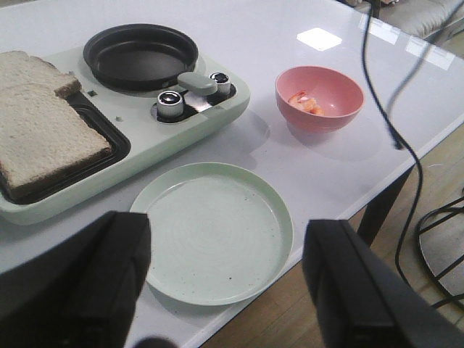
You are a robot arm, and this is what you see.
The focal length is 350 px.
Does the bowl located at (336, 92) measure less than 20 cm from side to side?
yes
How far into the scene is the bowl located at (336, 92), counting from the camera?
~22.9 in
